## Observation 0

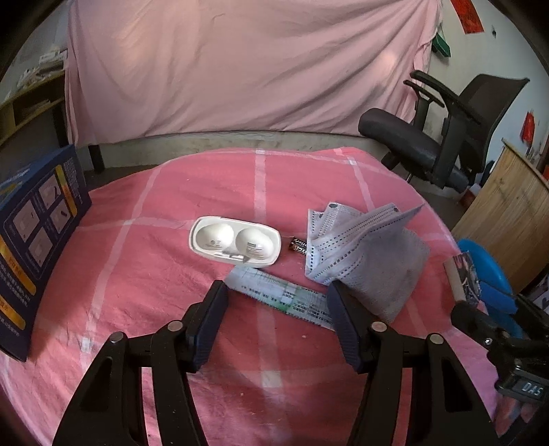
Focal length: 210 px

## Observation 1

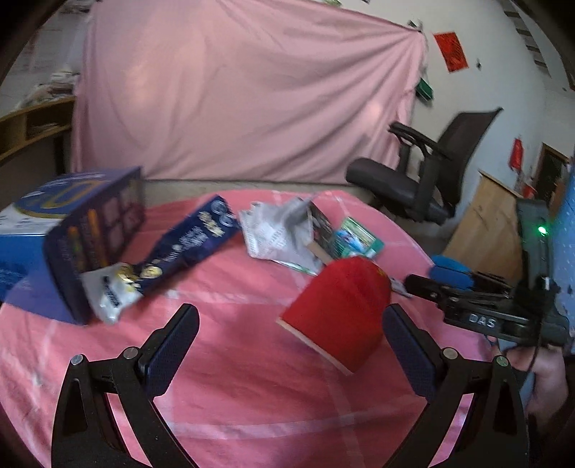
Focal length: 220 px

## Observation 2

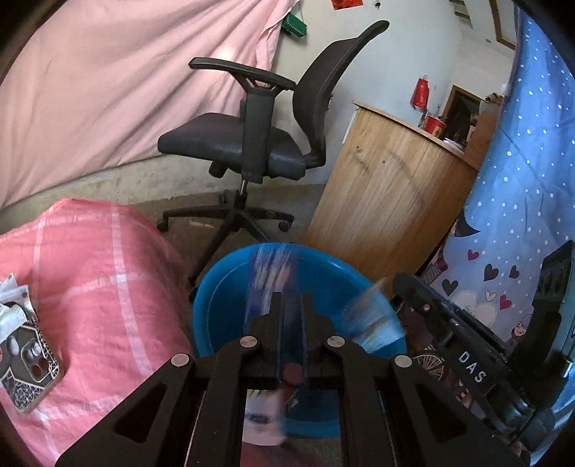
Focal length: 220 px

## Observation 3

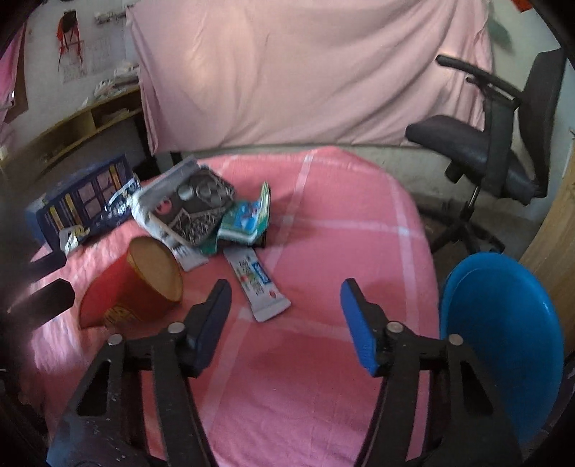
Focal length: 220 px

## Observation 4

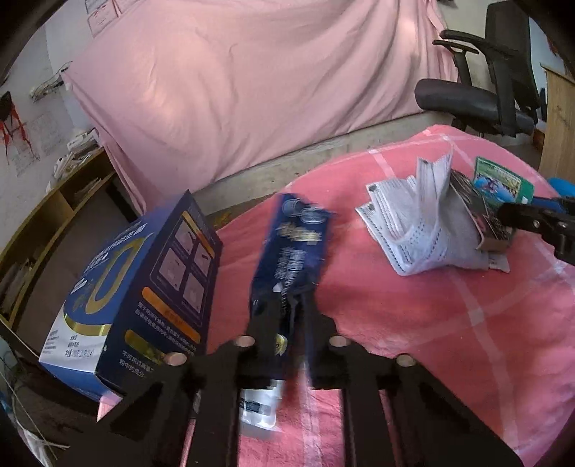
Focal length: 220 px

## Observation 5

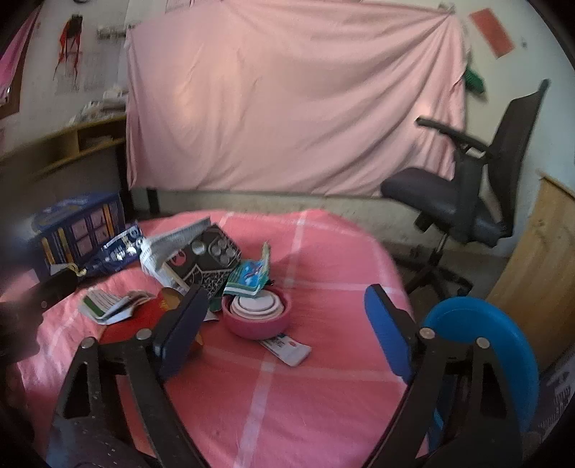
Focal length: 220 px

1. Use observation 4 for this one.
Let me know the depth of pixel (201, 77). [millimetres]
~716 millimetres
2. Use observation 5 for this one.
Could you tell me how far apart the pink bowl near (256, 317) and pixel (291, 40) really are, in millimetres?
~1145 millimetres
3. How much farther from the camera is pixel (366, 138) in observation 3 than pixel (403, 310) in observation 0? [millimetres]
832 millimetres
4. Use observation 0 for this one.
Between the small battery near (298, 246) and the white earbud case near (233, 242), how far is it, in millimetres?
~43 millimetres
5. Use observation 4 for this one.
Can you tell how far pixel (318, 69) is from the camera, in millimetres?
~736 millimetres
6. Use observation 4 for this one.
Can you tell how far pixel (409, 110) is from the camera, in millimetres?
~839 millimetres
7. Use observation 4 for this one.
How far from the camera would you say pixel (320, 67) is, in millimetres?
~729 millimetres
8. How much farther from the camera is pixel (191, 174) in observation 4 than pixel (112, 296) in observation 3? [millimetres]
902 millimetres
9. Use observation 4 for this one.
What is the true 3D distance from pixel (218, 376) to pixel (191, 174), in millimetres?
~1129 millimetres
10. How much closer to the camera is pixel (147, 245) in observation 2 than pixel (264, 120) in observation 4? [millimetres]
685 millimetres
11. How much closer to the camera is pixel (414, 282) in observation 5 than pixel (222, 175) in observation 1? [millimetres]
364 millimetres
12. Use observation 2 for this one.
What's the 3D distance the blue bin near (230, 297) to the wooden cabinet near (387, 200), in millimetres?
~485 millimetres
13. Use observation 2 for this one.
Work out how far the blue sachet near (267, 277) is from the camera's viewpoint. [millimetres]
~137 millimetres
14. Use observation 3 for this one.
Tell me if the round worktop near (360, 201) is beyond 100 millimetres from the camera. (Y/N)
Y
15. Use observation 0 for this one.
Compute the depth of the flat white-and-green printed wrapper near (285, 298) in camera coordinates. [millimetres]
~115 millimetres
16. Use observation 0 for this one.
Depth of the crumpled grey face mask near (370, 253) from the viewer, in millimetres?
~113 millimetres
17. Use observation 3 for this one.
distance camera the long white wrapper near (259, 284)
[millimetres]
~142 millimetres
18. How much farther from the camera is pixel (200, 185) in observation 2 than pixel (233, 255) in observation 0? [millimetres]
1043 millimetres
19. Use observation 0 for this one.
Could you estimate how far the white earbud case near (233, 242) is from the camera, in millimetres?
~131 millimetres
